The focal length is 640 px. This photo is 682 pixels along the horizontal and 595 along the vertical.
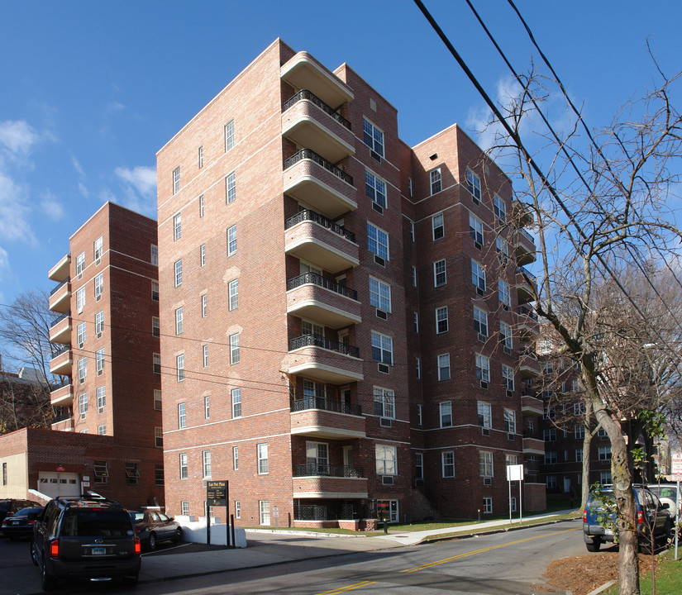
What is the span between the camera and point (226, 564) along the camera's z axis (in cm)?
1867

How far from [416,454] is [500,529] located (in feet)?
38.4

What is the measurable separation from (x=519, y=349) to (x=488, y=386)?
750 centimetres

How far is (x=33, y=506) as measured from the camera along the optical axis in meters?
31.5

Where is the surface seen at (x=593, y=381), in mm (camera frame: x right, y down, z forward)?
(4607, 1533, 11617)

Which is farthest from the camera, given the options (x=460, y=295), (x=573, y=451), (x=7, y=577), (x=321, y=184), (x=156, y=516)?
(x=573, y=451)

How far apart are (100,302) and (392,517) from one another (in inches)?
1104

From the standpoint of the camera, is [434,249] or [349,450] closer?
[349,450]

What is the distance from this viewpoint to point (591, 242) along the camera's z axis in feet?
34.3

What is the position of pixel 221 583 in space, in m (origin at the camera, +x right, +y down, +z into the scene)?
(-2.83, 6.77, 15.03)

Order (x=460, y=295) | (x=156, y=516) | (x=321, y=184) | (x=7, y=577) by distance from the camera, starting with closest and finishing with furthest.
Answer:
(x=7, y=577)
(x=156, y=516)
(x=321, y=184)
(x=460, y=295)

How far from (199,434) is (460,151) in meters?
26.0

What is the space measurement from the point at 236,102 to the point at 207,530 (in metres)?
25.9

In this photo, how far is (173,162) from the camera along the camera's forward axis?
148ft

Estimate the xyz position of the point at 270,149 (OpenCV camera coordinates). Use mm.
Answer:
(-3982, -8410, 36031)

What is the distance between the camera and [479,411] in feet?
137

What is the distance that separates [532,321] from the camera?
17.6 m

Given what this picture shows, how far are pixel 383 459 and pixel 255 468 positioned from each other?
7.30m

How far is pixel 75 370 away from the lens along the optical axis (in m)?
51.8

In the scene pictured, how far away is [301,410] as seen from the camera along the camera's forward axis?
3212cm

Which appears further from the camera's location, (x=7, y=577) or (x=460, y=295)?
(x=460, y=295)

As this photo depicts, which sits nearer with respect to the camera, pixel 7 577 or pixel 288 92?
pixel 7 577

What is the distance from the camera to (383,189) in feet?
133
